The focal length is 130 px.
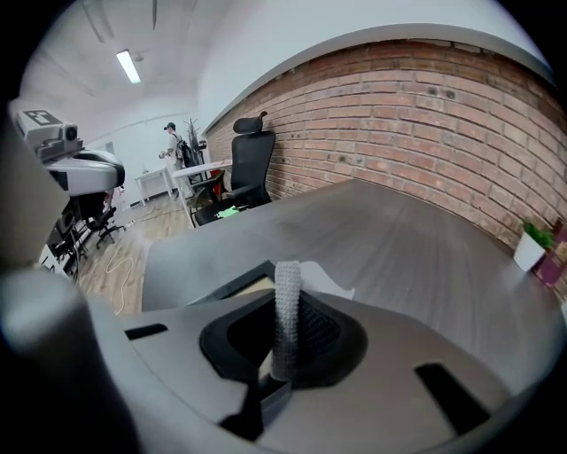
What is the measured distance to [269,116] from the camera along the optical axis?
0.945m

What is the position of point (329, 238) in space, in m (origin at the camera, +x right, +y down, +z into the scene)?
(0.073, 0.026, 0.231)

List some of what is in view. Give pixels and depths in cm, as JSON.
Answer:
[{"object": "cloth", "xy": [286, 305], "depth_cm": 8.3}]

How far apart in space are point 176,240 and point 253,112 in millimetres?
1439

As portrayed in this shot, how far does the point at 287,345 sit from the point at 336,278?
10.2cm

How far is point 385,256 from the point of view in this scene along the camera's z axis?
0.611 ft

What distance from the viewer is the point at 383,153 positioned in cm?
47.7

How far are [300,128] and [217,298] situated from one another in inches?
38.36

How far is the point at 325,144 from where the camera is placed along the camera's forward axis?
2.261 ft

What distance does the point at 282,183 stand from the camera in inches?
44.74

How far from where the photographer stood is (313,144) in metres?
0.748

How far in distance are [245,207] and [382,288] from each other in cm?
99.5

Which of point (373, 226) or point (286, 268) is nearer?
point (286, 268)

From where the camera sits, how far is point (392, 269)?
0.164 metres

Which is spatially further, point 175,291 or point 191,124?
point 191,124

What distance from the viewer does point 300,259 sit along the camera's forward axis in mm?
190

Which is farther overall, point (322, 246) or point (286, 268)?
point (322, 246)

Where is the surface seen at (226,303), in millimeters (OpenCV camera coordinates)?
(-39, 50, 72)
